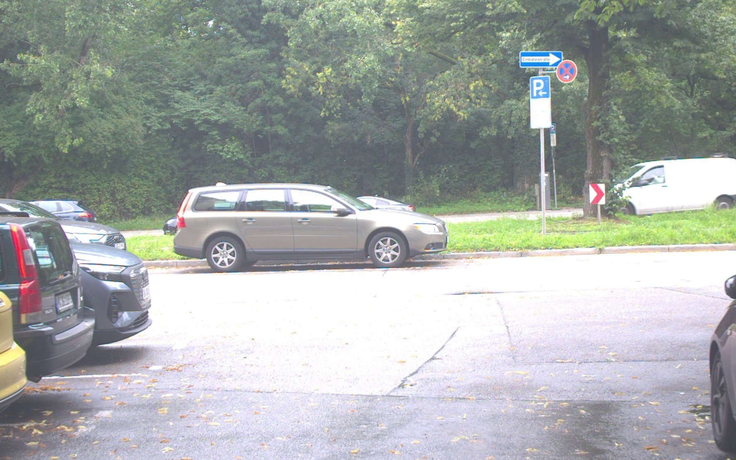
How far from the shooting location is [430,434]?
30.7ft

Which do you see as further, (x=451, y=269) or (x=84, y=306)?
(x=451, y=269)

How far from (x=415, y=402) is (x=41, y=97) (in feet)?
167

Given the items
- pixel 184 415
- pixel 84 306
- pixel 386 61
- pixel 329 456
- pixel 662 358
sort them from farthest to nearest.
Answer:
pixel 386 61, pixel 662 358, pixel 84 306, pixel 184 415, pixel 329 456

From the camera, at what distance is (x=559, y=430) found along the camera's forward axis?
30.9ft

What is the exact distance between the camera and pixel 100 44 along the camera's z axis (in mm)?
58467

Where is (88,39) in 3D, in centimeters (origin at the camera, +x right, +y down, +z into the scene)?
(-1117, -759, 5669)

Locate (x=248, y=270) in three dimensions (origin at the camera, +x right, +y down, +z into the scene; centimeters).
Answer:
(-208, 71, 2468)

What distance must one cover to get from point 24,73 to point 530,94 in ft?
71.4

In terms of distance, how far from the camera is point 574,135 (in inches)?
2497

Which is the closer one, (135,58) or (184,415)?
(184,415)

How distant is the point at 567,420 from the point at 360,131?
54430 millimetres

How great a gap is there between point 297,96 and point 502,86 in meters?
9.06

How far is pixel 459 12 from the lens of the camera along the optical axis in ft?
119

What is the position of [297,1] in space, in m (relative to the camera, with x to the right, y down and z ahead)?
(-2.83, -9.13, 56.88)

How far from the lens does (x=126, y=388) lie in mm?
11608

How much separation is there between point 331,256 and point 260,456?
15.4 m

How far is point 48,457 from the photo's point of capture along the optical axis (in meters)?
8.79

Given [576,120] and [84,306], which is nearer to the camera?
[84,306]

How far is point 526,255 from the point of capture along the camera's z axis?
84.0 feet

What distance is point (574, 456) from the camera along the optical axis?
8568 mm

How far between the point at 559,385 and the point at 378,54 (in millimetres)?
45330

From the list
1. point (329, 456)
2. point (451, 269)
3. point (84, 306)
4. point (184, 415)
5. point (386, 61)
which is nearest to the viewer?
point (329, 456)
